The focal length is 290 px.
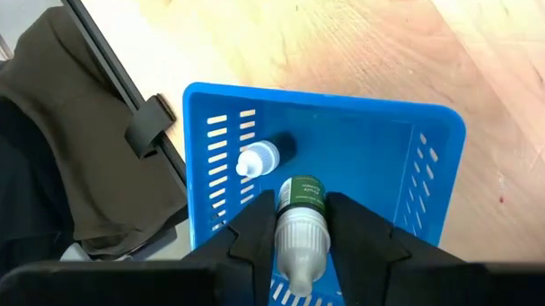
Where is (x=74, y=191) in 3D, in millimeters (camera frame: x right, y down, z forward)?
(-345, 67, 503)

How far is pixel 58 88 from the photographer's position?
19.45 inches

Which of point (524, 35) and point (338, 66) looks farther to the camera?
point (338, 66)

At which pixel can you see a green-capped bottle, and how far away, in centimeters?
(298,223), 8.6 centimeters

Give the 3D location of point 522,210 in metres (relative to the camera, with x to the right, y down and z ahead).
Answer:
(0.116, 0.027, 0.135)

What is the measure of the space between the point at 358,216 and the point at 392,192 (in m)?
0.091

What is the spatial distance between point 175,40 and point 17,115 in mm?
469

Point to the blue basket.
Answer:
[387,150]

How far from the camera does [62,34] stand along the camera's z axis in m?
0.472

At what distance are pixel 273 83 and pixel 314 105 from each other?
71 millimetres

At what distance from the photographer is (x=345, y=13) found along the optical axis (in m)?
0.146

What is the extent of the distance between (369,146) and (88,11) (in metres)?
0.241

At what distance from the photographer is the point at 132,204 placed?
0.511 metres

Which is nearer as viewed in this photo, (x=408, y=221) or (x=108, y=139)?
(x=408, y=221)

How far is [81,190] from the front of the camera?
0.508 meters

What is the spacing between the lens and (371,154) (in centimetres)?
16.0

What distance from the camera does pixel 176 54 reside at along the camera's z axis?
202 mm

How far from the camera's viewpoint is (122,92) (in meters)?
0.236

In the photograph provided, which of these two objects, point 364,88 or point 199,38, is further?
point 199,38
